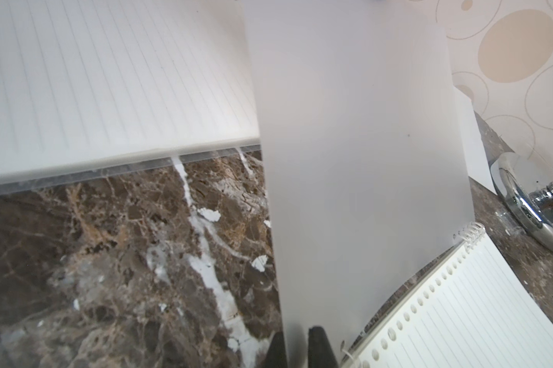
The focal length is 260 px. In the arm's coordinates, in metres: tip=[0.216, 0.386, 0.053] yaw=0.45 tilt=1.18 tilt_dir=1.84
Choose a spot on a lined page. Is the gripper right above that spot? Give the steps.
Lined page: pixel (90, 67)
Going straight down, the gripper lands at: (265, 358)
Gap right in the image ≈ -0.131 m
Gap up in the image ≈ 0.136 m
Image right, in the arm's axes = (cos(yaw), sin(yaw)) = (cos(0.45), sin(0.45)) = (0.900, 0.435)
Image up, in the arm's axes = (-sin(yaw), cos(yaw)) = (-0.435, 0.900)
Move = gap right * image right + gap up * image up = -0.131 * (0.900, 0.435) + 0.136 * (-0.435, 0.900) = (-0.177, 0.065) m
Goal = tip + move = (0.216, 0.386) + (-0.177, 0.065) = (0.039, 0.451) m
Distance to move = sqrt((-0.177)^2 + 0.065^2) = 0.189 m
Lined up (within 0.02 m)? 0.189 >= 0.02, so no
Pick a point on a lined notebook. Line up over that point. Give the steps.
Lined notebook: pixel (465, 358)
Going straight down, the gripper lands at: (265, 358)
Gap right in the image ≈ 0.129 m
Gap up in the image ≈ 0.008 m
Image right, in the arm's axes = (cos(yaw), sin(yaw)) = (cos(0.45), sin(0.45)) = (0.900, 0.435)
Image up, in the arm's axes = (-sin(yaw), cos(yaw)) = (-0.435, 0.900)
Move = gap right * image right + gap up * image up = 0.129 * (0.900, 0.435) + 0.008 * (-0.435, 0.900) = (0.113, 0.063) m
Goal = tip + move = (0.216, 0.386) + (0.113, 0.063) = (0.329, 0.449) m
Distance to move = sqrt(0.113^2 + 0.063^2) = 0.129 m
Lined up before the move (within 0.02 m)? 0.129 >= 0.02, so no
